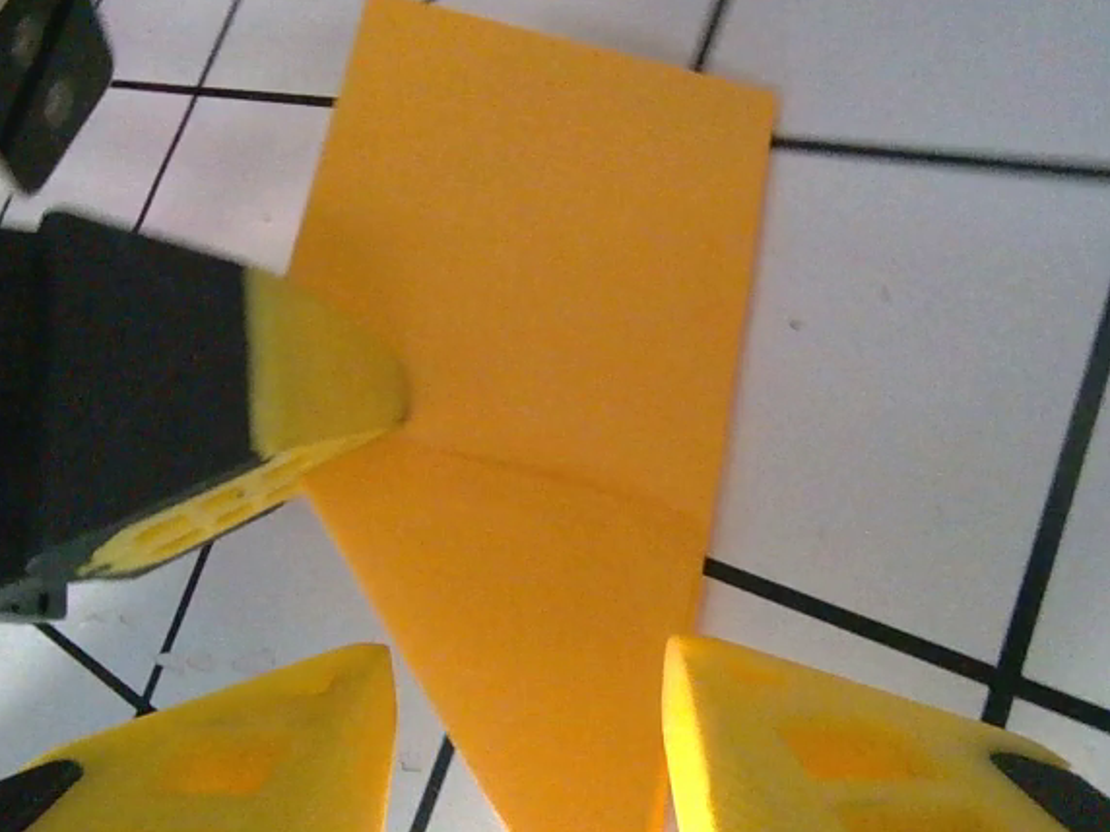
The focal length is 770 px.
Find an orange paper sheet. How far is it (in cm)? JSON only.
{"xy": [532, 214], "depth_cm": 17.5}
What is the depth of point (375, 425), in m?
0.148
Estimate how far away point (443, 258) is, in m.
0.170
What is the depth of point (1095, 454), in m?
0.139
